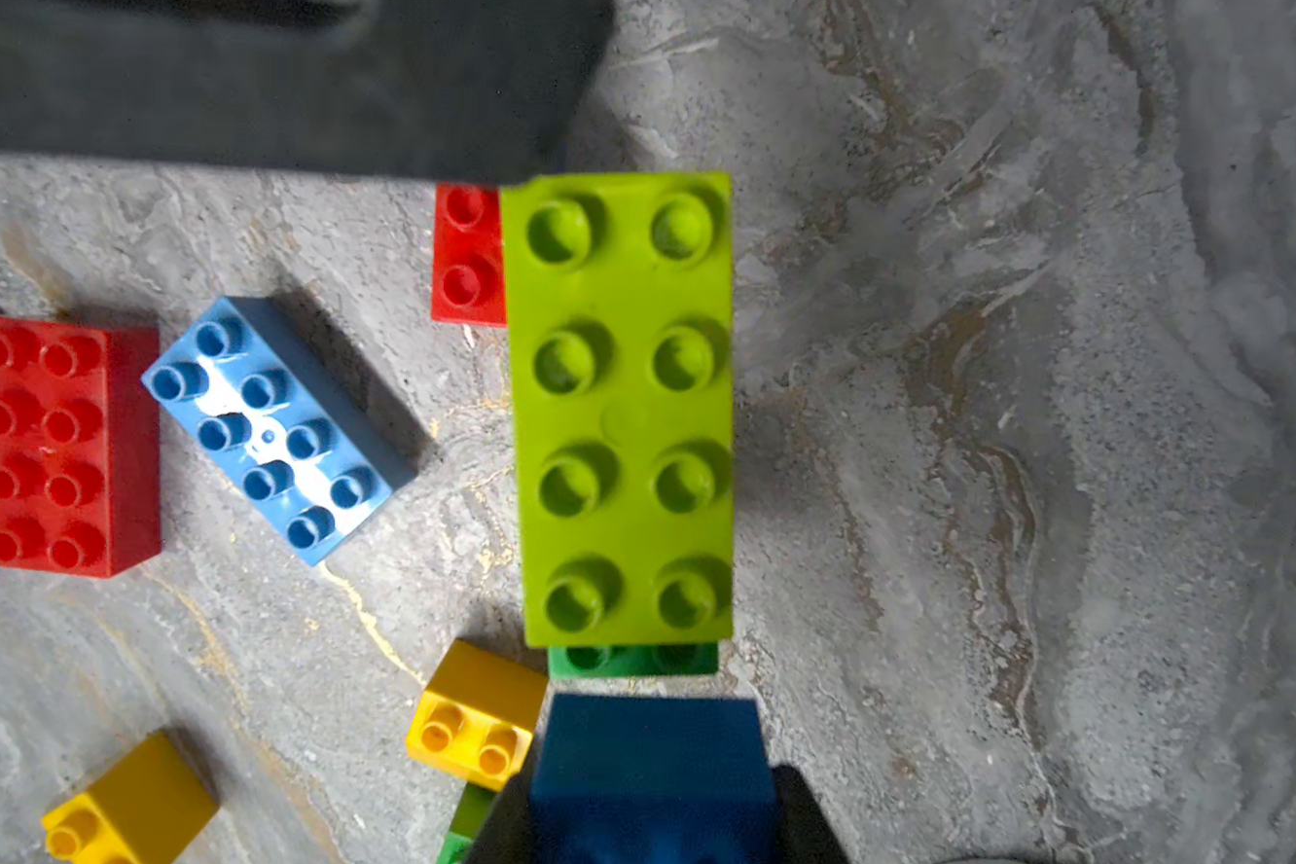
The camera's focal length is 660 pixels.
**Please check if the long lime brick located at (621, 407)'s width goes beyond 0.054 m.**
Nope.

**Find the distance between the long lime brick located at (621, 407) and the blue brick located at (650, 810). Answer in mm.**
50

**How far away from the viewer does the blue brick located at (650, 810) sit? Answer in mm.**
82

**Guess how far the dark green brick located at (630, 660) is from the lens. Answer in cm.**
11.0

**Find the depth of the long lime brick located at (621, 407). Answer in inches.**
3.7

